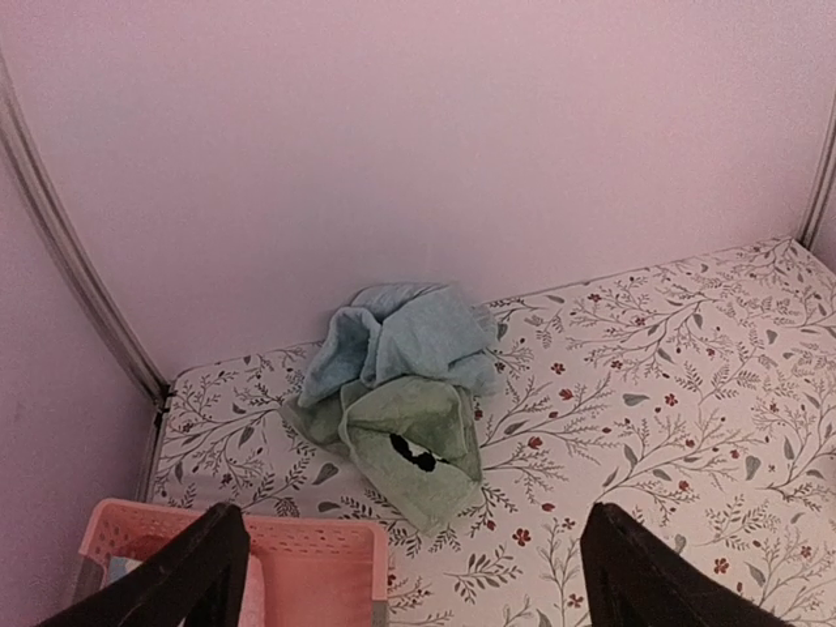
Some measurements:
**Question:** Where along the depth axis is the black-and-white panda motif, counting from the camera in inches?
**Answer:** About 16 inches.

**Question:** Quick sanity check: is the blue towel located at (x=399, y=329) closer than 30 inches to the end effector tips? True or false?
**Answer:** True.

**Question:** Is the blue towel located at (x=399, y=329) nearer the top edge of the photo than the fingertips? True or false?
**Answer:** True.

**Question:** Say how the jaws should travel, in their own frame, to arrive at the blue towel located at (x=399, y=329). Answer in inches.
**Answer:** Left: 1 inch, down: 5 inches, forward: 13 inches.

